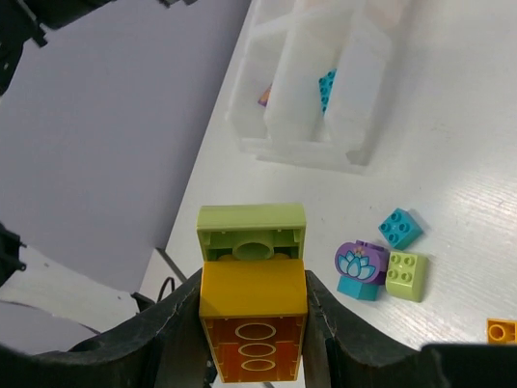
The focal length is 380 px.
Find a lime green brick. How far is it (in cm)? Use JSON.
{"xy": [405, 275], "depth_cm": 38.1}
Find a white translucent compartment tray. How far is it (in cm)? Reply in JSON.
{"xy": [303, 39], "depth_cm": 50.6}
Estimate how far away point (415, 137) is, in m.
0.422
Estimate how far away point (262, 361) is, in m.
0.144
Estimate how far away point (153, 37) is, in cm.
74.8
